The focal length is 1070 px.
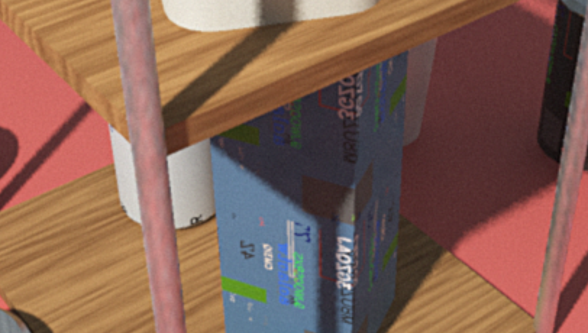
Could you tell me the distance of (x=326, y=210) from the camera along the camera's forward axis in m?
0.489

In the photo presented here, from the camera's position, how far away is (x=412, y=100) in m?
0.704

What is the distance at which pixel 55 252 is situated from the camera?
638mm

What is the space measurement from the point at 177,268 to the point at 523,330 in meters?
0.275

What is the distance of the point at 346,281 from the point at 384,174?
0.179 ft

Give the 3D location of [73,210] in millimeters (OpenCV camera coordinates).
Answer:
(-137, 27, 668)

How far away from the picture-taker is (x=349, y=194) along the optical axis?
477 mm

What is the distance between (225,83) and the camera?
1.180 ft

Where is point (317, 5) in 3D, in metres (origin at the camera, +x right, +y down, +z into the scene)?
(0.009, -0.059, 0.388)

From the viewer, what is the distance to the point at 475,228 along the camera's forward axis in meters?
0.665

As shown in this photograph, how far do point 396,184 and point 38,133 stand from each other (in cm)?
31.1

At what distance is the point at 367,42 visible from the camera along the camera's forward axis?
37.9 cm

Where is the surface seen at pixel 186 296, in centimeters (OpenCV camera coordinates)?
(-6.1, 7.3, 60.9)

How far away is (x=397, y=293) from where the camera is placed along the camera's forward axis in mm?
607

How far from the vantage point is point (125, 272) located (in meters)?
0.624
